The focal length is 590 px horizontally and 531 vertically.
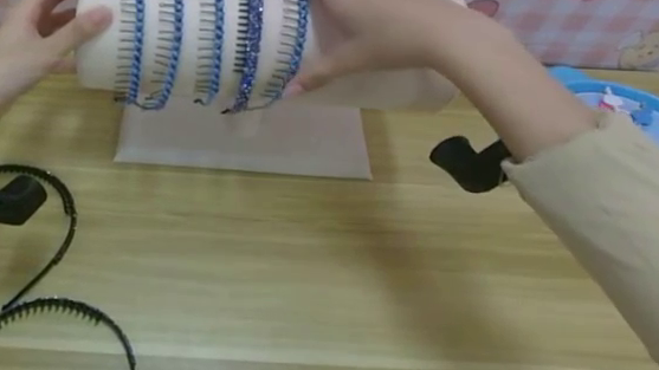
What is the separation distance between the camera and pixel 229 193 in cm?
53.5

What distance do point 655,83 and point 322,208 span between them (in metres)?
0.43

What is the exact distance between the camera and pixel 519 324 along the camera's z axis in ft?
1.73

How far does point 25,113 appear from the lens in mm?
525

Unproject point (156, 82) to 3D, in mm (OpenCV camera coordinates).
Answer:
(-119, -78, 398)

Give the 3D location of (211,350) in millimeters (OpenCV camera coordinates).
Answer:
(-88, 133, 453)

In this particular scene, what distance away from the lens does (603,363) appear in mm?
524

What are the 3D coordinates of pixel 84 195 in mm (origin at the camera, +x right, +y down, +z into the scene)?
(-210, 14, 492)

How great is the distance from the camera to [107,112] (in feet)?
1.82

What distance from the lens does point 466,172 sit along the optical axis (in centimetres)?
38.4

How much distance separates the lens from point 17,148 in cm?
49.9

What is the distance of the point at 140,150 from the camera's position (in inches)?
20.66

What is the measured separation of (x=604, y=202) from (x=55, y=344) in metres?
0.36

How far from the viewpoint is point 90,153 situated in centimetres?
51.8
